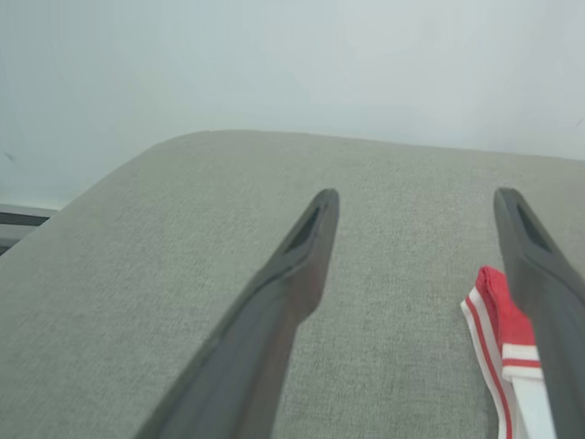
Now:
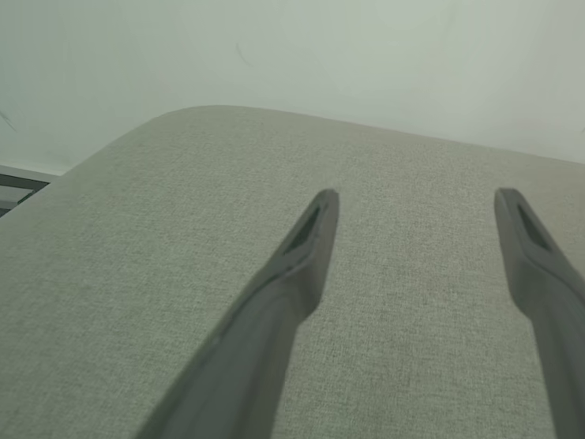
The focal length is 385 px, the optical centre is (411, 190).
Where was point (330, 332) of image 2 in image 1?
[313, 344]
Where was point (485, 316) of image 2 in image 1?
[469, 318]
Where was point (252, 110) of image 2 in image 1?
[242, 133]
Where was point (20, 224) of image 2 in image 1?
[18, 260]
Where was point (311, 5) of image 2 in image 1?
[294, 26]
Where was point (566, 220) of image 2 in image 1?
[553, 217]
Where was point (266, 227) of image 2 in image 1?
[252, 246]
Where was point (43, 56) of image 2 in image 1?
[42, 96]
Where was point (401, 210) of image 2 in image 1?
[386, 219]
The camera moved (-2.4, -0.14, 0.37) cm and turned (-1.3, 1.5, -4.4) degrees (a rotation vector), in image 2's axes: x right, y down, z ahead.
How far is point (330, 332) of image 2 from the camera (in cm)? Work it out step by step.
Same point in image 1: (313, 344)
Lens distortion: small
Without the rotation = (313, 344) rotated by (1.3, -1.5, 4.4) degrees = (292, 327)
Parallax in x = 292 - 330 = -38 px
Pixels from centre = 292 - 411 = -119 px
Depth = (focal length × move right - pixels from centre × move ahead) / parallax = (385 × (-2.4) - (-119) × 0.37) / (-38) = (-924 - (-44.03)) / (-38) = -879.97 / (-38) = 23.2 cm
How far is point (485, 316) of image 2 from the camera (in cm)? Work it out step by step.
Same point in image 1: (469, 318)
Lens distortion: small
Without the rotation = (469, 318) rotated by (1.3, -1.5, 4.4) degrees = (449, 312)
Parallax in x = 449 - 485 = -36 px
Pixels from centre = 449 - 411 = 38 px
Depth = (focal length × move right - pixels from centre × move ahead) / parallax = (385 × (-2.4) - 38 × 0.37) / (-36) = (-924 - 14.06) / (-36) = -938.06 / (-36) = 26.1 cm
